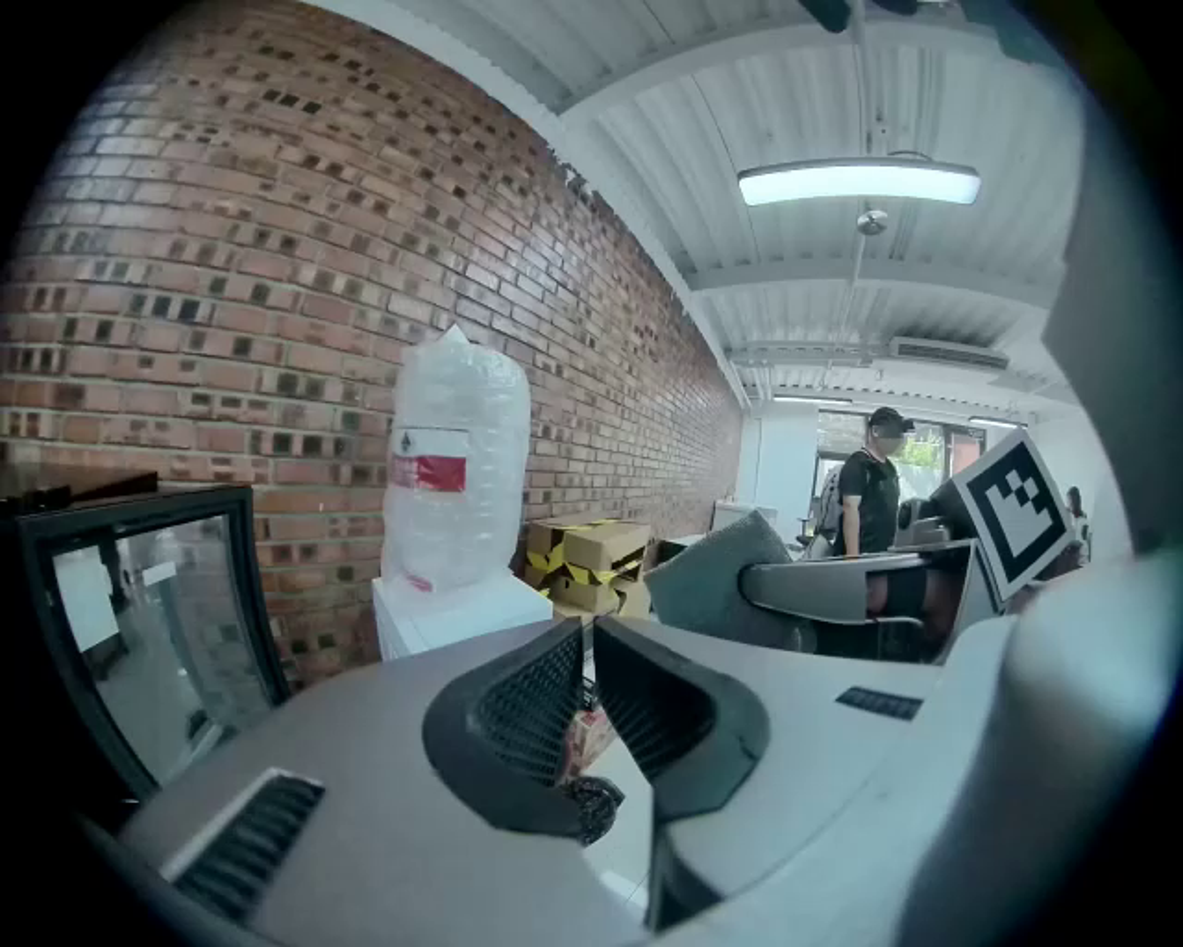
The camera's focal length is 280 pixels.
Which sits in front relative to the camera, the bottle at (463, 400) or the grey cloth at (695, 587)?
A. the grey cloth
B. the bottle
A
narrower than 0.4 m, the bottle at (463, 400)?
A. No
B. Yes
B
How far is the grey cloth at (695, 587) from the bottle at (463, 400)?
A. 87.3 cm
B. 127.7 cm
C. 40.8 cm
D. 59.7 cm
C
